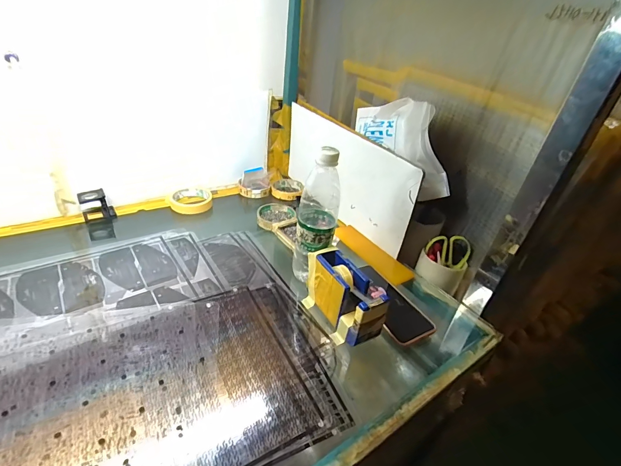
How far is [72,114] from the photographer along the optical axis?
2.493 feet

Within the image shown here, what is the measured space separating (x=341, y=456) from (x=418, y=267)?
0.38 meters

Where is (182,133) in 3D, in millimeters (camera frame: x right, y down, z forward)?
(-347, -268, 873)

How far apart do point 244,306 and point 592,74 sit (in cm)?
51.7

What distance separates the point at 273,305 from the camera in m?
0.50

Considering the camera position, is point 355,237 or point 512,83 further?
point 355,237

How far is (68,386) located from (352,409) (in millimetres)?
425

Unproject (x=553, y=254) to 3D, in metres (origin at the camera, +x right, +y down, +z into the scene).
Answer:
(0.365, 0.032, 0.485)

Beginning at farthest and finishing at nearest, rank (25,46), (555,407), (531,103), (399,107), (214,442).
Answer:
(555,407) → (25,46) → (399,107) → (531,103) → (214,442)

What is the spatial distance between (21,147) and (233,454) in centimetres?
80.1

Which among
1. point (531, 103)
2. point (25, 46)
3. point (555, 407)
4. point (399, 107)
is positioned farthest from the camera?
point (555, 407)

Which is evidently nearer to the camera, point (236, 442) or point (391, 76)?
point (236, 442)

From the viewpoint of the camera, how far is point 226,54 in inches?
32.83

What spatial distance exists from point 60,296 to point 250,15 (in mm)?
736

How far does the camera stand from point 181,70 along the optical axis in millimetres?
837

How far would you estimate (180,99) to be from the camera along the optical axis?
846 mm

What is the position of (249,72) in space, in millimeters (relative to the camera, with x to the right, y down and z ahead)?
(-160, -418, 842)

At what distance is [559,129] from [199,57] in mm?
810

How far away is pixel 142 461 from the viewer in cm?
30.6

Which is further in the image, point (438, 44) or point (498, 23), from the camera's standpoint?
point (438, 44)

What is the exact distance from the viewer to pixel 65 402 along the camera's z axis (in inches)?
13.60

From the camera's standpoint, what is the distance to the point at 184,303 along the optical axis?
48.1 centimetres

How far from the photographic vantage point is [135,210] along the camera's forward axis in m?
0.70
